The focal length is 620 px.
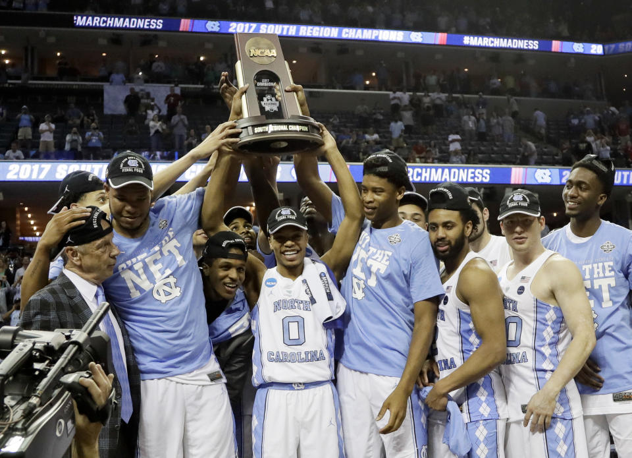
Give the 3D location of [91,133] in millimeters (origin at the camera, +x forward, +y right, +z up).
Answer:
(16094, -5830, 2483)

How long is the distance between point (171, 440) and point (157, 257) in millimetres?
907

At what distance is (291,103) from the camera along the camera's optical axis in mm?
3523

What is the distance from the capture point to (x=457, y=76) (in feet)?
75.5

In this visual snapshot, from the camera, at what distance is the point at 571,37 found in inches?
993

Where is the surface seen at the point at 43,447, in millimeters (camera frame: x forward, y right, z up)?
(1363, -601, -480)

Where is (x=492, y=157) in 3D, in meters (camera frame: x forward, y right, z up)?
(18.38, 5.25, 2.13)

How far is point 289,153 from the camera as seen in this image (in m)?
3.58

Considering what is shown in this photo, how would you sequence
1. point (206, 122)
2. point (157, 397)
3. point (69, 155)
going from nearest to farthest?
point (157, 397) < point (69, 155) < point (206, 122)

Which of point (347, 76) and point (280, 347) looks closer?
point (280, 347)

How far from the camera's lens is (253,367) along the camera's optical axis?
3.27 metres

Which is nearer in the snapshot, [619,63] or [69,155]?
[69,155]

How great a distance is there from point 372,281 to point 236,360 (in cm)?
93

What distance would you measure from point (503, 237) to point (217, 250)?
83.6 inches

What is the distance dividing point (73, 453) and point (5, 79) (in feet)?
65.6

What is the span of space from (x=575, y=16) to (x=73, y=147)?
2195 cm

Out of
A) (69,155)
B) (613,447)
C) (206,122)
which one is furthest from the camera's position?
(206,122)

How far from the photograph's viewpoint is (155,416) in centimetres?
303

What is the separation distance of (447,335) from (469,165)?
1496 cm

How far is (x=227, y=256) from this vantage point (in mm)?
3391

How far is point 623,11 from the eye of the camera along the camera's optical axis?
1021 inches

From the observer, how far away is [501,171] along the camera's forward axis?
57.9 feet

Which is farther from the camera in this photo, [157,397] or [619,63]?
[619,63]
